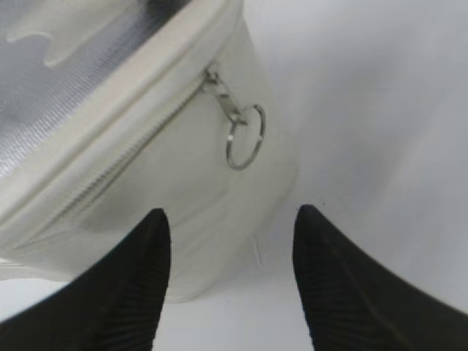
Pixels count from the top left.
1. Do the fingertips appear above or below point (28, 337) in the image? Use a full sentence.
In the image, the fingertips are above point (28, 337).
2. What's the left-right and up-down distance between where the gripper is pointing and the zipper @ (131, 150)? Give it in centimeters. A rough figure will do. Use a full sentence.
In the plane at right angles to the fingers, the tool must move to align with the zipper @ (131, 150) by 3 cm left and 3 cm up.
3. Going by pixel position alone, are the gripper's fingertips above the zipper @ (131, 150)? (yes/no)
No.
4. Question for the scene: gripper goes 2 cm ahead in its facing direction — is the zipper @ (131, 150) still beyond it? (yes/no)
no
